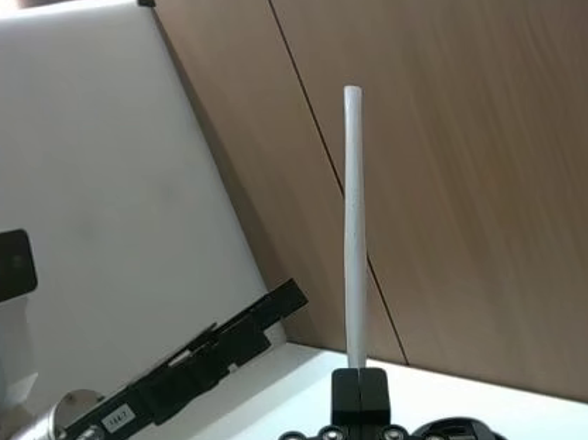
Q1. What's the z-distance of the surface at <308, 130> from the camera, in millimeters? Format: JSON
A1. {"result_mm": 744}

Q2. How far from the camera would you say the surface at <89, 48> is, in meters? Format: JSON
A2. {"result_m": 0.932}

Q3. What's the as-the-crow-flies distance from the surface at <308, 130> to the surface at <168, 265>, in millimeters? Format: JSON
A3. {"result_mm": 380}

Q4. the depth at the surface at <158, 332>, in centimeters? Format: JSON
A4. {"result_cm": 94.7}

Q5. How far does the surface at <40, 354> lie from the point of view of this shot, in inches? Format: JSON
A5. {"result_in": 33.3}

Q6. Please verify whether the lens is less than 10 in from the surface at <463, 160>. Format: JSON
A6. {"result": false}

